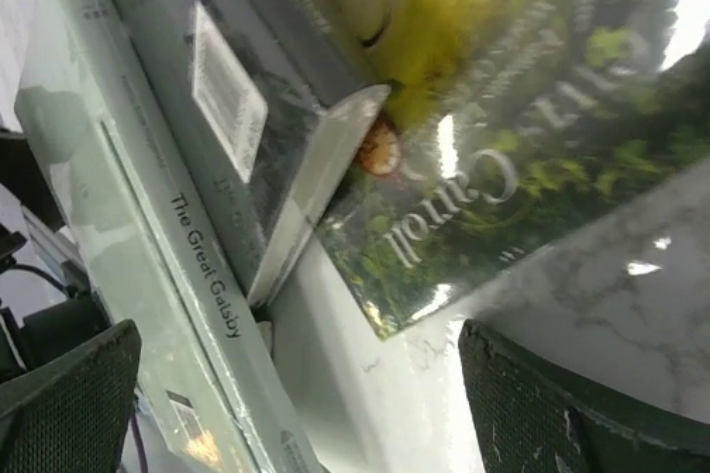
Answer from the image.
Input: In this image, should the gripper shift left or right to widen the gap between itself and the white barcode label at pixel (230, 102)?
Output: right
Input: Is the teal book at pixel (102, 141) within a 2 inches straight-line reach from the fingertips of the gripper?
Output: no
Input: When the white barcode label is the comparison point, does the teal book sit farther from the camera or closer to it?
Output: farther
